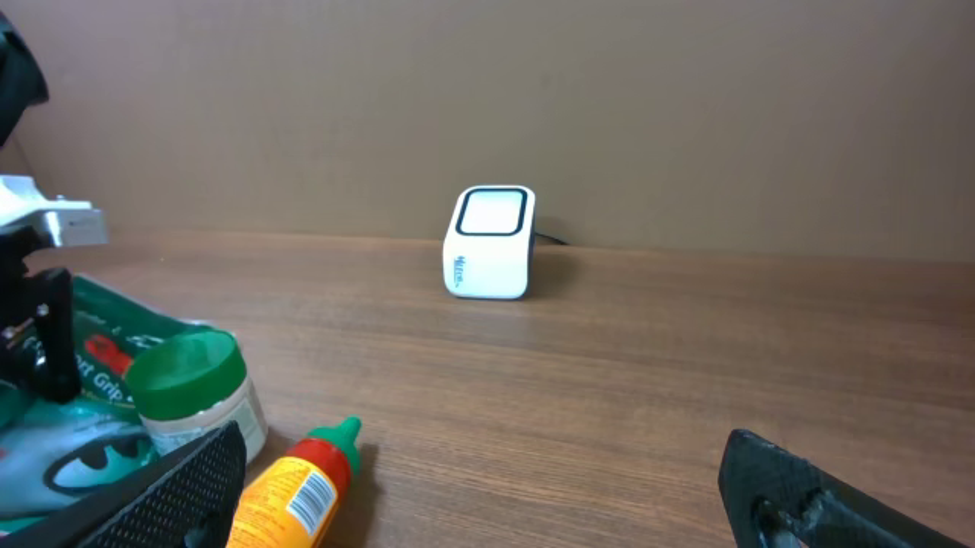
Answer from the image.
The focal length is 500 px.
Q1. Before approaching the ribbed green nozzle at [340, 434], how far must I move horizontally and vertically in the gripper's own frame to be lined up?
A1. You'd move 9.2 centimetres to the left and 15.3 centimetres down.

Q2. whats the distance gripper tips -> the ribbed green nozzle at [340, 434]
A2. 24.7 centimetres, roughly.

